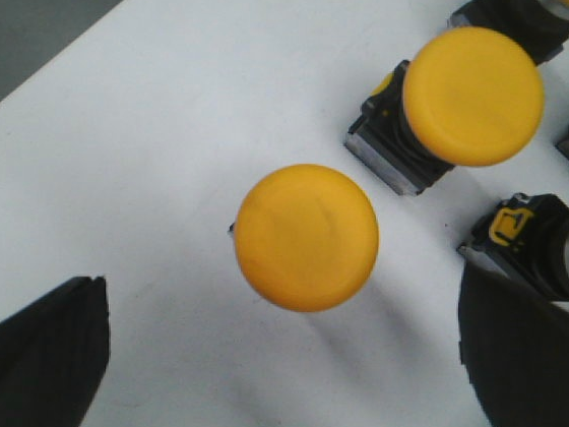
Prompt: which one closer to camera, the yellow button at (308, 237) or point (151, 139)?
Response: yellow button at (308, 237)

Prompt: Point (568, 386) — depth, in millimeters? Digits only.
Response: 72

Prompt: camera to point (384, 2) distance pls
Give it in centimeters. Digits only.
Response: 21.1

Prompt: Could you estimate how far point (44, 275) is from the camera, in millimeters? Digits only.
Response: 194

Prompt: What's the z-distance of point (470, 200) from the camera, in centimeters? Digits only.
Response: 20.9

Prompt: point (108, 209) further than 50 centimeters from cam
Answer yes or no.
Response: no

